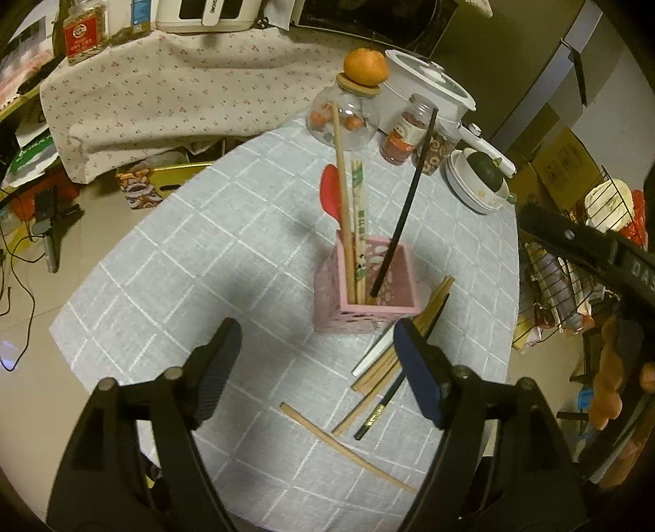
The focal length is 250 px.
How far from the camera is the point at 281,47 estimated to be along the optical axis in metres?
0.42

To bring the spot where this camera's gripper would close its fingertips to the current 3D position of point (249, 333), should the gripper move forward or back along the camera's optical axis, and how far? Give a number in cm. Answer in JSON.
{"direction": "forward", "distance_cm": 12.7}

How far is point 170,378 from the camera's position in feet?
0.22

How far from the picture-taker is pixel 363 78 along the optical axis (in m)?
0.34

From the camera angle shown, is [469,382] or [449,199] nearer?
[469,382]

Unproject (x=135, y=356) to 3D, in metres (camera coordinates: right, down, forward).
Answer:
(-0.197, 0.107, 0.206)

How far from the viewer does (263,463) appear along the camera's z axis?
19.4 centimetres

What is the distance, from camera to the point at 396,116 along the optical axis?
1.477ft

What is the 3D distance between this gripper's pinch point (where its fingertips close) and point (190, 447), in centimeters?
9.3

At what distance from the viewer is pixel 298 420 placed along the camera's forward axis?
0.23 metres

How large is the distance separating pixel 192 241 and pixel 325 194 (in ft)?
0.62

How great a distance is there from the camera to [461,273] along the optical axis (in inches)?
15.24

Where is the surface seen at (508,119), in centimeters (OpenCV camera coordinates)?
(60.8, -44.1, 53.2)

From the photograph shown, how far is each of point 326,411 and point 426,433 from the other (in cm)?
14.6

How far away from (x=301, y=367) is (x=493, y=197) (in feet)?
1.62

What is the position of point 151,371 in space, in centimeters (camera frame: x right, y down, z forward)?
(-17.5, 12.1, 20.5)

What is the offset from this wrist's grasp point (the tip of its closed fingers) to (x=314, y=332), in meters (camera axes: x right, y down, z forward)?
(-0.002, 0.049, 0.148)

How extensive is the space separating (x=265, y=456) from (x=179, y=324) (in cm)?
17.0

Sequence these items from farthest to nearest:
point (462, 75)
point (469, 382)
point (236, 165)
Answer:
point (462, 75) > point (236, 165) > point (469, 382)

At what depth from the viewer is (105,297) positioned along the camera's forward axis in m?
0.22

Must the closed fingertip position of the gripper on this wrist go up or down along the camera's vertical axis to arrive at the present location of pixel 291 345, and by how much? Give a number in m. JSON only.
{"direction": "down", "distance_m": 0.061}

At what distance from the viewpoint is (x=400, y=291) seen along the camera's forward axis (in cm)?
23.7

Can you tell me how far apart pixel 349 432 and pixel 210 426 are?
0.15 m

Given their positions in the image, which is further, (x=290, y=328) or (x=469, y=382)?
(x=290, y=328)

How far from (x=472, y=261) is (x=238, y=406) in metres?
0.44

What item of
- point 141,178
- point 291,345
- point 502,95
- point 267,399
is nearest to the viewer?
point 267,399

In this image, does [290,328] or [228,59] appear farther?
[228,59]
